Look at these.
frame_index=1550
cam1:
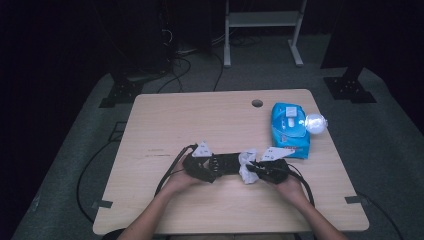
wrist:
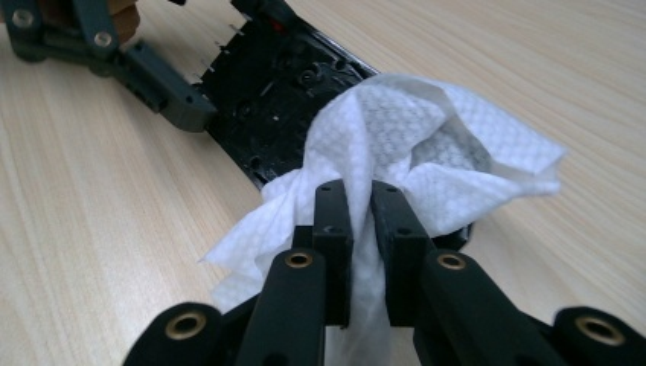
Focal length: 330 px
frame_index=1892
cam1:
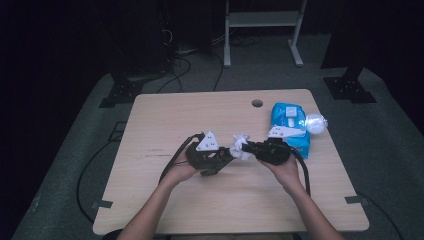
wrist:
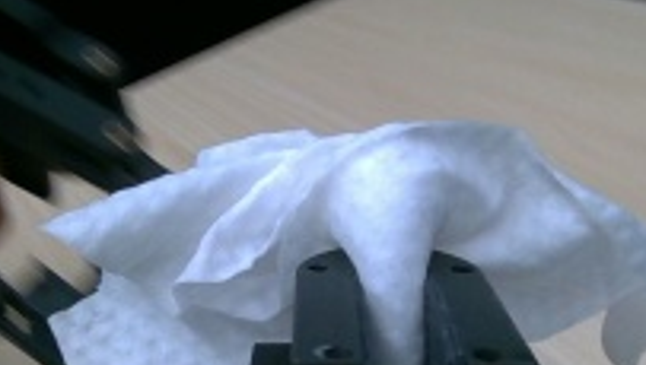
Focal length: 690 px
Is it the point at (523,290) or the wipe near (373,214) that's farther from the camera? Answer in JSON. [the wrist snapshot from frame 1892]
{"result": "point at (523,290)"}
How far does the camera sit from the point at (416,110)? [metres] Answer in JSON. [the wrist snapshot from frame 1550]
{"result_m": 0.101}
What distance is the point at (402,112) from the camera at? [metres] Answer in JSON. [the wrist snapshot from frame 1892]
{"result_m": 0.406}
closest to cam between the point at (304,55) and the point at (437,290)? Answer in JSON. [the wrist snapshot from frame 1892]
{"result": "point at (437,290)"}
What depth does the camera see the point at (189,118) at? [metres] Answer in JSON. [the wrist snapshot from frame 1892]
{"result_m": 0.460}
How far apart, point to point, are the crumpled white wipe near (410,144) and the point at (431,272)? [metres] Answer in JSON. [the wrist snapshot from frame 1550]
{"result_m": 0.051}
